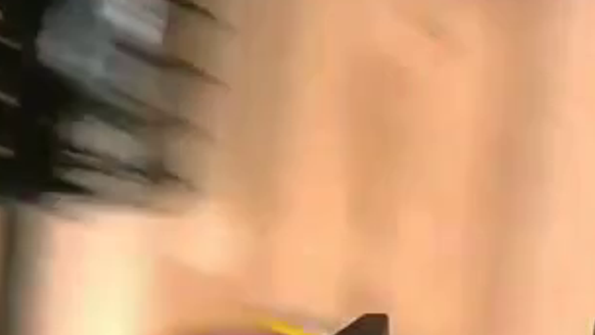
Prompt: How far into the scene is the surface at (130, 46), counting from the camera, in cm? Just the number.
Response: 34.7

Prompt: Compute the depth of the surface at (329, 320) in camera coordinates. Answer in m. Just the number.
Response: 0.292

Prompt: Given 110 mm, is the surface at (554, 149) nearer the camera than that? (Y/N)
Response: N

